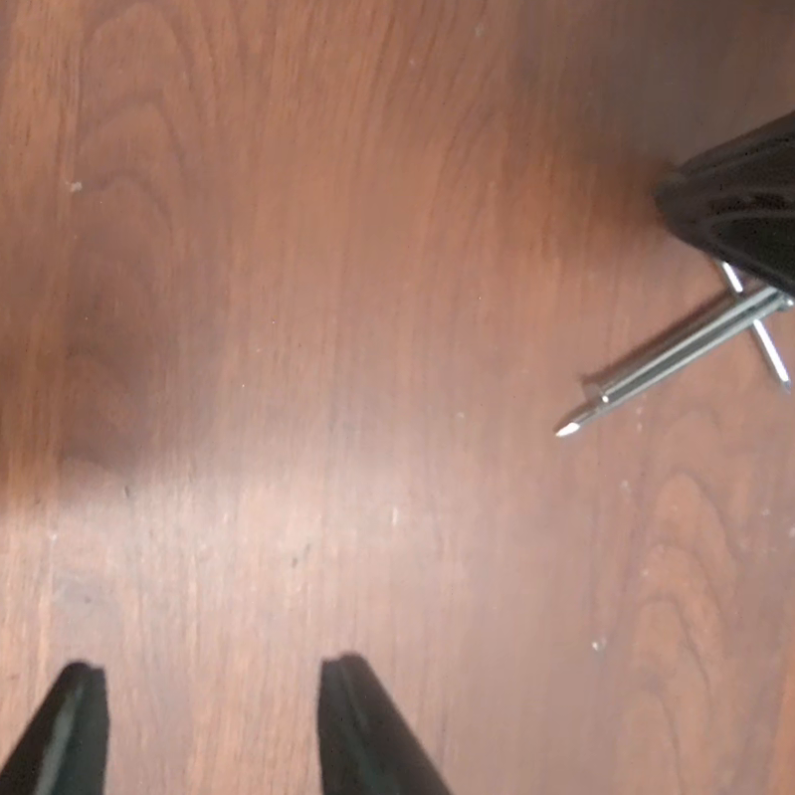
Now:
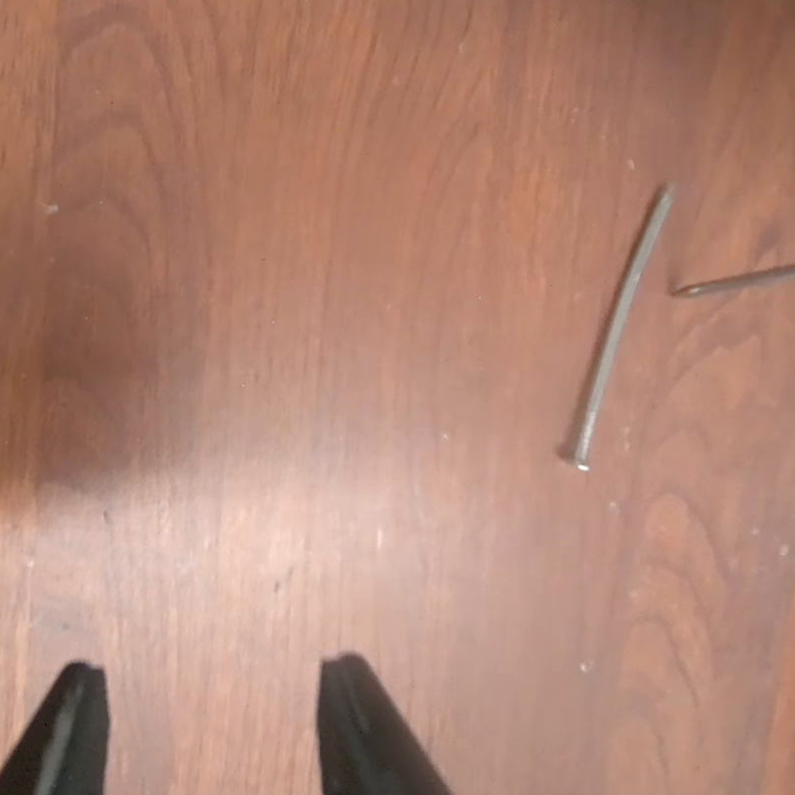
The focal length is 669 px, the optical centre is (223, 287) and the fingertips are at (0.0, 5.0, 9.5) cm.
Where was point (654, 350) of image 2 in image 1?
[666, 329]
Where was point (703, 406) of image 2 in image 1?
[715, 387]
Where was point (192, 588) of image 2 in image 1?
[211, 564]
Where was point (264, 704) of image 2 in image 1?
[281, 680]
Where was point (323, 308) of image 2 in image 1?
[341, 288]
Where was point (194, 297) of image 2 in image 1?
[214, 275]
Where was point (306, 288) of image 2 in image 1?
[325, 267]
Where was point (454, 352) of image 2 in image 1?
[469, 332]
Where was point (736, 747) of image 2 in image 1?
[746, 727]
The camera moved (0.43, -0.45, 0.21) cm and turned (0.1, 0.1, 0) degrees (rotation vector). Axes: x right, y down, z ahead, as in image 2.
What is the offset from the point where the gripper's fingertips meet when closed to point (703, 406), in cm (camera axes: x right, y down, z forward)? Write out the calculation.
Same point in image 1: (715, 387)
Lens distortion: small
Without the rotation = (715, 387) rotated by (-0.1, -0.1, 0) degrees = (713, 388)
Parallax in y = 388 - 406 = -18 px
Pixels from centre = 388 - 287 = 101 px
Depth = (focal length * move down - pixels from centre * move ahead) / parallax = (669 * (-0.45) - 101 * 0.21) / (-18) = (-301.05 - 21.21) / (-18) = -322.26 / (-18) = 17.9 cm
Right of the camera ≈ 12.9 cm
Down from the camera ≈ 3.0 cm
From the fingertips = (right, down, depth) - fingertips = (12.9, 3.0, 17.9) - (0.0, 5.0, 9.5) = (12.9, -2.0, 8.4) cm
Between the fingers? no
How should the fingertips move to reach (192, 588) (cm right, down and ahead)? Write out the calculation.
Same point in image 1: (211, 564)
Lens distortion: small
Without the rotation = (211, 564) rotated by (-0.1, -0.1, 0) degrees = (210, 565)
Parallax in y = 565 - 588 = -23 px
Pixels from centre = 565 - 287 = 278 px
Depth = (focal length * move down - pixels from centre * move ahead) / parallax = (669 * (-0.45) - 278 * 0.21) / (-23) = (-301.05 - 58.38) / (-23) = -359.43 / (-23) = 15.6 cm
Right of the camera ≈ -0.7 cm
Down from the camera ≈ 6.6 cm
From the fingertips = (right, down, depth) - fingertips = (-0.7, 6.6, 15.6) - (0.0, 5.0, 9.5) = (-0.7, 1.6, 6.1) cm
Between the fingers? no
